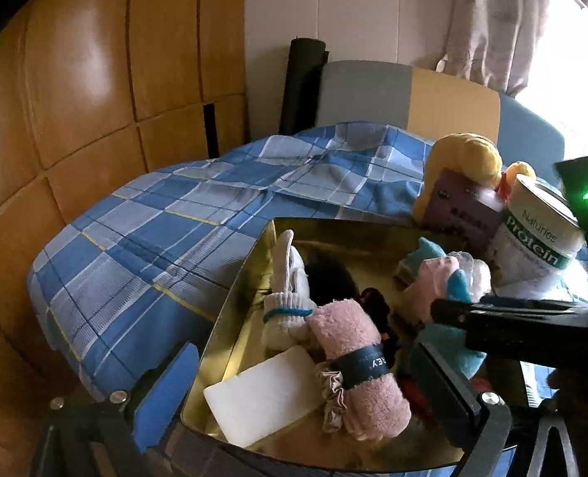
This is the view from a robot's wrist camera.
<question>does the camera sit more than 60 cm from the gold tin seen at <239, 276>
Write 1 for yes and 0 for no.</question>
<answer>0</answer>
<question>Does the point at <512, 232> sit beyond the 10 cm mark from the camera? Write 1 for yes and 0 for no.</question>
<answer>1</answer>
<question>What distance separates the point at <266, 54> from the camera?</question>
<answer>111.8 cm</answer>
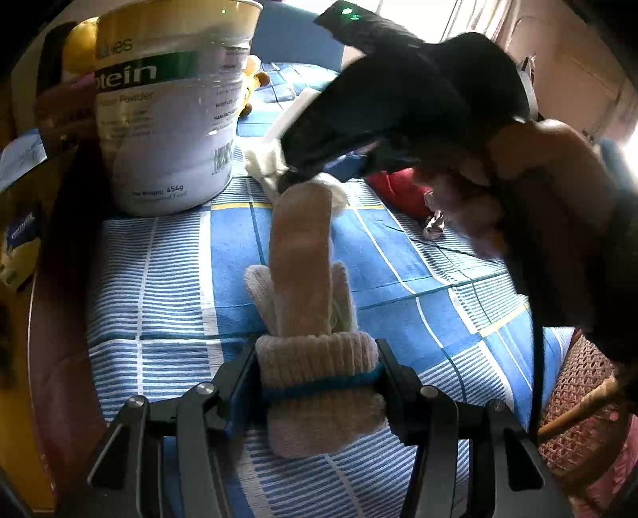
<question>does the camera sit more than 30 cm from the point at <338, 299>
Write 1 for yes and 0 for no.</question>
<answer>0</answer>
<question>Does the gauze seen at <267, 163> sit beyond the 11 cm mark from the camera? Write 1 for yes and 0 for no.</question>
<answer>1</answer>
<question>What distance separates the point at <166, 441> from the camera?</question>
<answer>7.3 cm</answer>
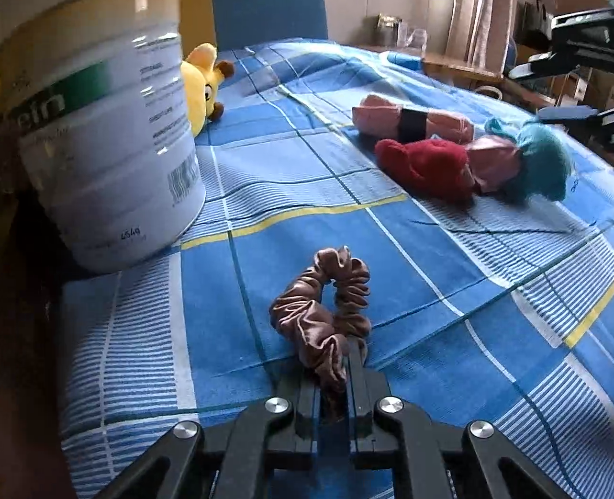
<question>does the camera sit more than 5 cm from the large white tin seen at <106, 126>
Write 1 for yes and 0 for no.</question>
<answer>1</answer>
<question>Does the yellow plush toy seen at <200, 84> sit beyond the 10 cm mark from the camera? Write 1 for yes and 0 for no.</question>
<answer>1</answer>
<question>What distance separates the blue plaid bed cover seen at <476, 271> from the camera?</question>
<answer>15.2 cm</answer>
